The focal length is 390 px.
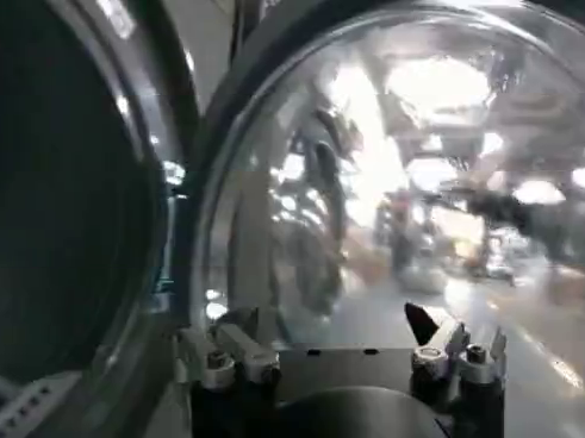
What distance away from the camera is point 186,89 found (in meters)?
0.442

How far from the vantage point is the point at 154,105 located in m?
0.417

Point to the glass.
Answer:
[449,179]

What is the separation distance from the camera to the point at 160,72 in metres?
0.417

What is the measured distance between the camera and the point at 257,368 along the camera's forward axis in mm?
139

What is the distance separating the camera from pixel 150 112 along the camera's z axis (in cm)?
41.6
